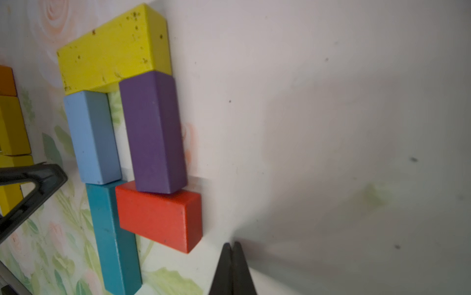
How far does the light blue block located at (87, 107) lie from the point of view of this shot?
11.2 centimetres
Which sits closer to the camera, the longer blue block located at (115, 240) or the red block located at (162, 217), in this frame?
the red block
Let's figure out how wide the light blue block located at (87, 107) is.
3.3 centimetres
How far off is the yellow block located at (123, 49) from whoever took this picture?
8.9 centimetres
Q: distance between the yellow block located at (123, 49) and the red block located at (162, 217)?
9.0 centimetres
